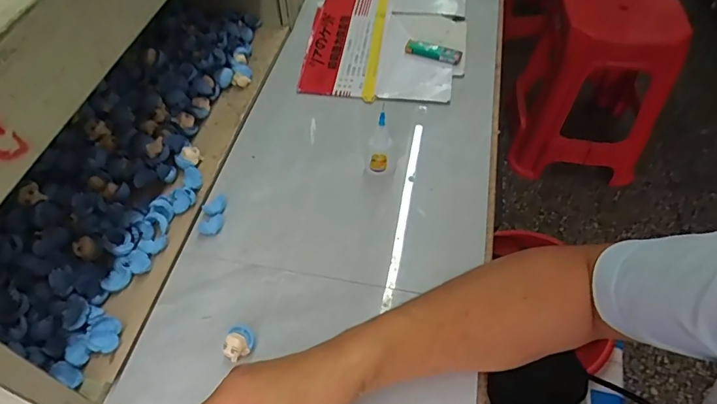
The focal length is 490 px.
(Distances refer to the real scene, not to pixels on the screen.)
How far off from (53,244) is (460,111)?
1.559ft

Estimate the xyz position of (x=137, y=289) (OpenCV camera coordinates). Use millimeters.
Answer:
(-211, 83, 464)

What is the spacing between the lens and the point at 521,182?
142.4 cm

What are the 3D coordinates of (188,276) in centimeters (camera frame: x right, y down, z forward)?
(-17.2, 7.5, 49.0)

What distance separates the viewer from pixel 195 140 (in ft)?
1.905

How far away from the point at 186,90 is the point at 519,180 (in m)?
1.072

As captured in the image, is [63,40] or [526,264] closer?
[63,40]

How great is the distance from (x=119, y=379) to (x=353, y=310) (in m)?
0.215

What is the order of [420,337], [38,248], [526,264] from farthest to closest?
[38,248] → [526,264] → [420,337]

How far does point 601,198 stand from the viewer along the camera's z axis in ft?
4.592

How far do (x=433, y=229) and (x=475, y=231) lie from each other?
51mm

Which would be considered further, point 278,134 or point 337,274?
point 278,134

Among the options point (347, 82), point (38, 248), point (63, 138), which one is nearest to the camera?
point (38, 248)

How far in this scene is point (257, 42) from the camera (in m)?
0.684

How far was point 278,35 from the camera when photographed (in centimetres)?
70.1

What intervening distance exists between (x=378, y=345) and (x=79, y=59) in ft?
0.949

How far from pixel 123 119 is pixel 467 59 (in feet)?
1.481

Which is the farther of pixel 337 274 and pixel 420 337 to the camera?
pixel 337 274

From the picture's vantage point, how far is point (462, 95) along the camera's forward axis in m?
0.629

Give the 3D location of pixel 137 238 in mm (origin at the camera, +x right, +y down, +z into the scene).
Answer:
(-223, 37, 491)

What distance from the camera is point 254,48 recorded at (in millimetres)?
678

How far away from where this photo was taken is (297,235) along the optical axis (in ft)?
1.693

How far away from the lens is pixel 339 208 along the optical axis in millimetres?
540
